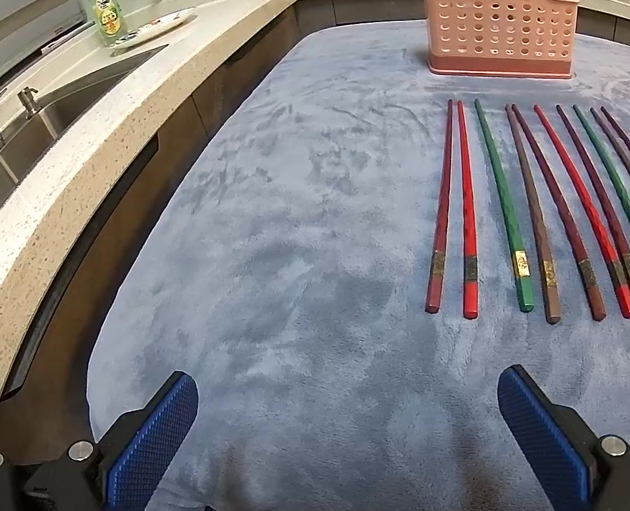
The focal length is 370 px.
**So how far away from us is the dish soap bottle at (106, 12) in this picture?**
68.3 cm.

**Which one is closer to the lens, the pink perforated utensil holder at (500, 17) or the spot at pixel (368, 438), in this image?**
The spot at pixel (368, 438).

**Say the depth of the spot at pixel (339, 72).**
42.2 cm.

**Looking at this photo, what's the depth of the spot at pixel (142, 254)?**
28.0 cm.

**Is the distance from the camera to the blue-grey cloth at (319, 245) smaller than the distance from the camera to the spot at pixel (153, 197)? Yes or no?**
Yes.

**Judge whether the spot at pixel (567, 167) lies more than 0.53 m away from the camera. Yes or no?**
No.

